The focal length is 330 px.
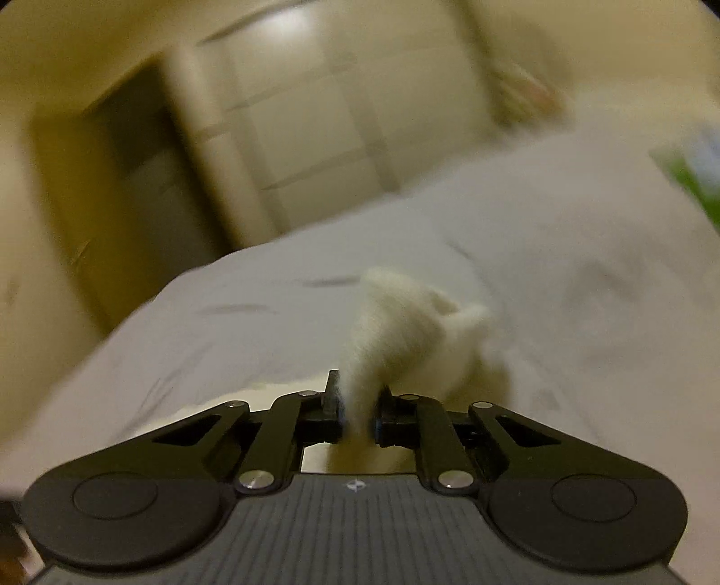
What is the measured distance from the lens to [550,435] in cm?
7.0

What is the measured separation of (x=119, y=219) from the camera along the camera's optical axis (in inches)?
76.62

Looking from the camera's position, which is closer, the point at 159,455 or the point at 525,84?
the point at 159,455

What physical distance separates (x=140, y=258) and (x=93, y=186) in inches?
26.41

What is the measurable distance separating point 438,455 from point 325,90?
2.259 m

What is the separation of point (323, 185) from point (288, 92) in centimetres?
68.1

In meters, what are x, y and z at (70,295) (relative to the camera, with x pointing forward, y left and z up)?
(1.510, 1.747, 0.080)

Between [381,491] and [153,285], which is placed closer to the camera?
[381,491]

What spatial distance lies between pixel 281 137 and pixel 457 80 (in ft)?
4.111

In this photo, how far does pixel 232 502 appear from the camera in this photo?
5.3 centimetres

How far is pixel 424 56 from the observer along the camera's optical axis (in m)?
1.744

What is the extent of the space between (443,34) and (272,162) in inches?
58.86

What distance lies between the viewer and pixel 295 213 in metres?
2.126

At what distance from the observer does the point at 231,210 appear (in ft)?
6.780

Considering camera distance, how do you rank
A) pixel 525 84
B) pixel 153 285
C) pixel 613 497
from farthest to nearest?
pixel 153 285
pixel 525 84
pixel 613 497

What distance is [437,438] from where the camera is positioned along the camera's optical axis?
2.88 inches

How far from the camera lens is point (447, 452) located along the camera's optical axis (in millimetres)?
67

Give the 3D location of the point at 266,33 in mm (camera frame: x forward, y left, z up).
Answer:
(1597, 583, 1795)

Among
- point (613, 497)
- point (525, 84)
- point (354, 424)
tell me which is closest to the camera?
point (613, 497)

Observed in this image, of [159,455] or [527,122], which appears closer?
[159,455]

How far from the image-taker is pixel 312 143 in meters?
1.950

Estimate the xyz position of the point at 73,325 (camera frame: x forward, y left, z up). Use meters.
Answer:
(1.491, 1.692, -0.100)

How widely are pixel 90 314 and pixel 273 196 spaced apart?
143.1 centimetres
